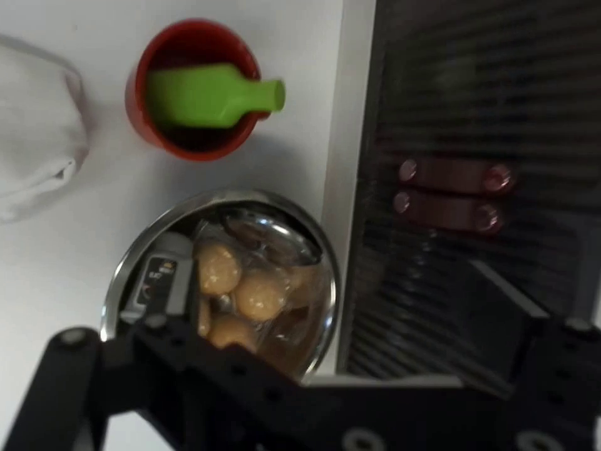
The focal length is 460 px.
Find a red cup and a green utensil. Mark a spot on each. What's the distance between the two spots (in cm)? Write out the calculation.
Red cup: at (195, 42), depth ≈ 31.3 cm
Green utensil: at (201, 96), depth ≈ 31.5 cm
Offset in the image plane ≈ 3.6 cm
Depth offset = 31.5 - 31.3 = 0.2 cm
Straight-line distance = √(offset in the image plane² + depth offset²) = √(3.6² + 0.2²) = 3.6 cm
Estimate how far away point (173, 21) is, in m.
0.36
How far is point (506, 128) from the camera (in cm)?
28.6
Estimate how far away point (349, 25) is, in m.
0.41
